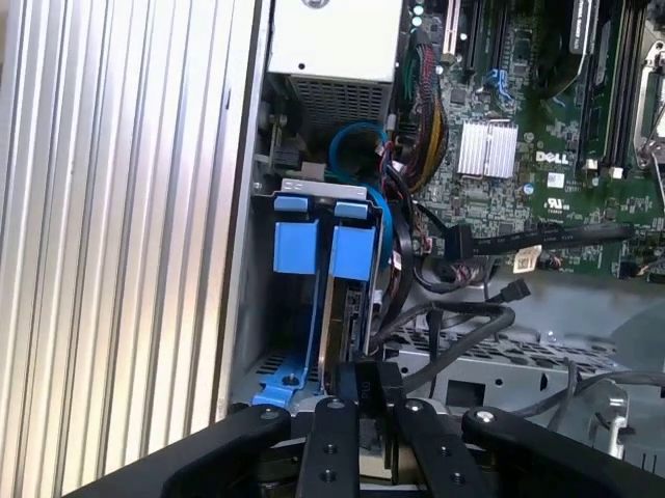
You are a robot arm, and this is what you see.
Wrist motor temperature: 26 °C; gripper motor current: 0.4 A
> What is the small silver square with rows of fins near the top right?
It is a heat sink.
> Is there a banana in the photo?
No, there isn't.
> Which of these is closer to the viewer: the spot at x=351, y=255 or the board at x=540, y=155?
the spot at x=351, y=255
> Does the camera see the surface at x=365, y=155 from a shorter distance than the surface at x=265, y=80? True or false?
false
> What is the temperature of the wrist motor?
The wrist motor is at 26 °C.
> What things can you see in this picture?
I can see an open computer case with a green circuit board, a heat sink, cables, blue plastic parts and a metal power supply box, along with a ribbed metallic surface and a black gripper.
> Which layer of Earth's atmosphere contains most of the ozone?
Most of the ozone is in the stratosphere.
